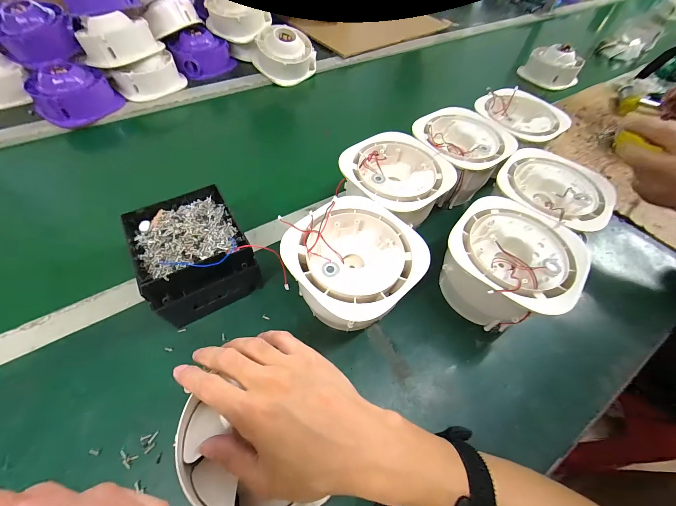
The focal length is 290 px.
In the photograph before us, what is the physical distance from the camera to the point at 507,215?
36.8 cm

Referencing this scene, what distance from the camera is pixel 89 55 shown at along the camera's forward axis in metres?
0.570

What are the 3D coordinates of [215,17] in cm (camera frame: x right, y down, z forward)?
(-29.3, -56.2, 68.4)

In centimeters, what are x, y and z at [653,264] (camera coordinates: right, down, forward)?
(50.1, 1.8, 45.5)

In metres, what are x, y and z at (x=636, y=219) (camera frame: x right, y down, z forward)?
(0.570, -0.064, 0.546)

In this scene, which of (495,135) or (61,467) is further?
(495,135)

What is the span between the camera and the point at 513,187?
0.396 m

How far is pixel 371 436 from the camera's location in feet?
0.608

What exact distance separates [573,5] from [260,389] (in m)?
2.293

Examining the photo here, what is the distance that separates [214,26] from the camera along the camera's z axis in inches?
27.45

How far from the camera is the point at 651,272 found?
1.478 ft

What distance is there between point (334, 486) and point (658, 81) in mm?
1411

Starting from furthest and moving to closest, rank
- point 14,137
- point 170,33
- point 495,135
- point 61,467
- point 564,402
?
point 170,33 > point 14,137 > point 495,135 > point 564,402 > point 61,467

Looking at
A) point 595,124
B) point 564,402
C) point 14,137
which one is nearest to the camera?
point 564,402

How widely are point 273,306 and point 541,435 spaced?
0.336 meters

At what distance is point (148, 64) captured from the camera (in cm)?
60.2

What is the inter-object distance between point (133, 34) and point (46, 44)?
6.55 inches

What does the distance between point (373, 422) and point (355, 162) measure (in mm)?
318

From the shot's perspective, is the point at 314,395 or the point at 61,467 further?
the point at 61,467

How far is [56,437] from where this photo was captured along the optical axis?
0.914ft

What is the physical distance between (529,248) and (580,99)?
2.571ft

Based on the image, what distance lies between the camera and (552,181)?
0.410 metres

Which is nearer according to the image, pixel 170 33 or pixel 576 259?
pixel 576 259
